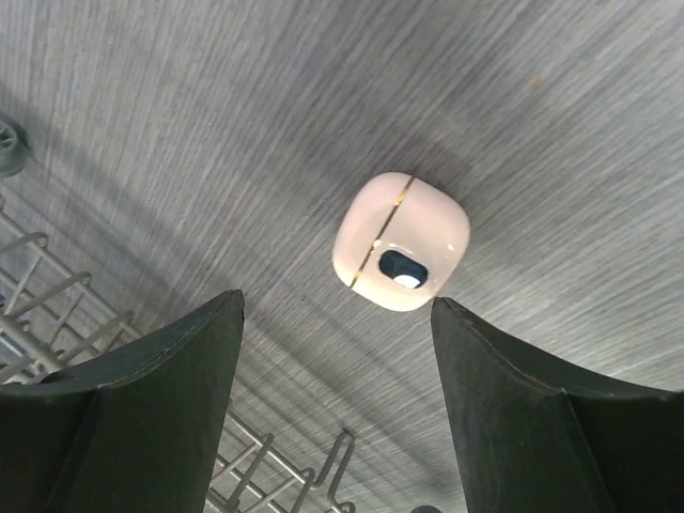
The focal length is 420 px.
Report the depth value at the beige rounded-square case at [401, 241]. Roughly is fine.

It's roughly 6 inches from the lens.

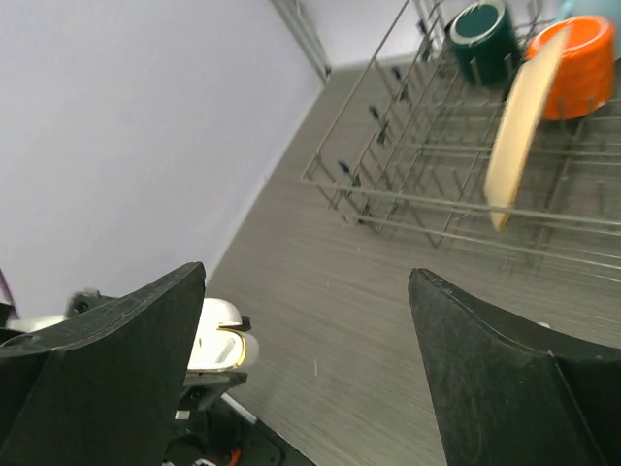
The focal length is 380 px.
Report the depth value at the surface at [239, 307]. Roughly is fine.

It's roughly 26 inches from the lens.

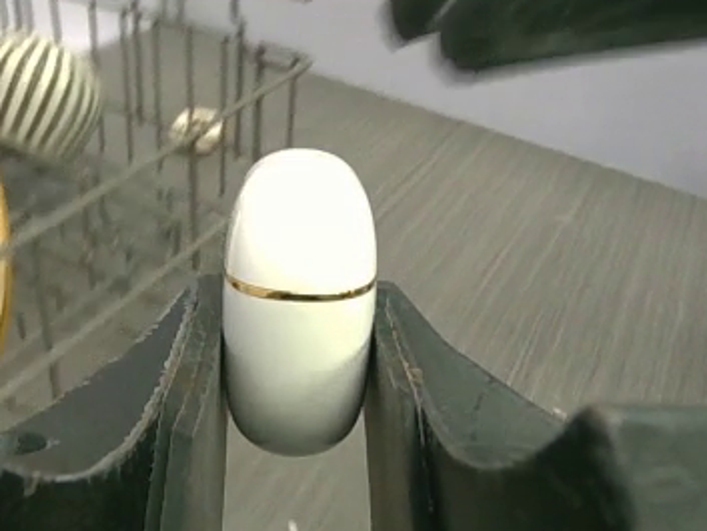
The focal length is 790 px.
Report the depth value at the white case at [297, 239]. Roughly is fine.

It's roughly 4 inches from the lens.

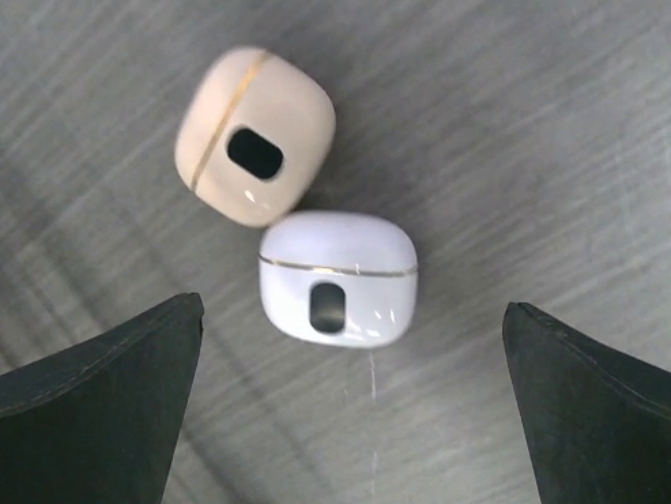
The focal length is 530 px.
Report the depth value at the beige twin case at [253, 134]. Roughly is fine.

It's roughly 6 inches from the lens.

